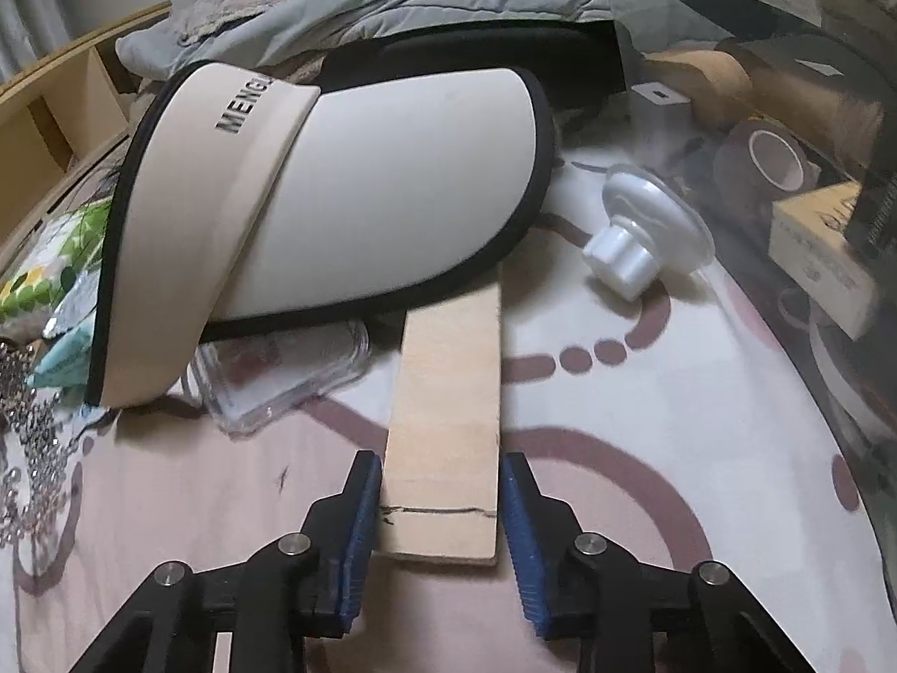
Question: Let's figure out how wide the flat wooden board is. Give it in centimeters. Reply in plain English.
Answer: Edge to edge, the flat wooden board spans 3.3cm.

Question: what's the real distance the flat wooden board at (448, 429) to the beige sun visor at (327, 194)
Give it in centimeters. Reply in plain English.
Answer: The vector from the flat wooden board to the beige sun visor has a length of 9.1cm.

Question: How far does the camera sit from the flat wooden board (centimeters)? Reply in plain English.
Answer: The flat wooden board lies at roughly 12.2cm from the camera.

